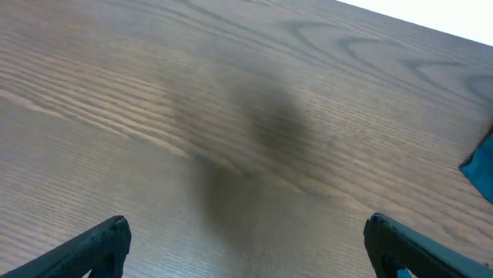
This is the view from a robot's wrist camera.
the shorts seen at (482, 167) left or right of hand - right
the shorts seen at (482, 167) forward distance from tips along the tool axis - 8 inches
